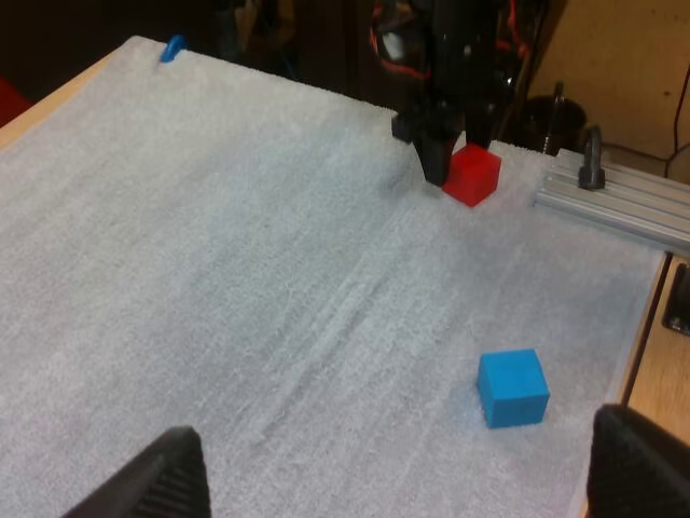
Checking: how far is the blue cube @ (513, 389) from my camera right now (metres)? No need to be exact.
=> It's roughly 0.42 metres from the lens.
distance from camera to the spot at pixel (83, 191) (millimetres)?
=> Looks like 581 millimetres.
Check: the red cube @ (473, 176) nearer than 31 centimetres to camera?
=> No
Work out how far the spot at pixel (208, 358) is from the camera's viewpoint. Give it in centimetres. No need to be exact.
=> Estimated at 47 centimetres.
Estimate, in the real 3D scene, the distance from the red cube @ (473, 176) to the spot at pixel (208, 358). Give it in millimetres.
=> Somewhere around 261 millimetres.
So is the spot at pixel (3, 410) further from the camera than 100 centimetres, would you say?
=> No
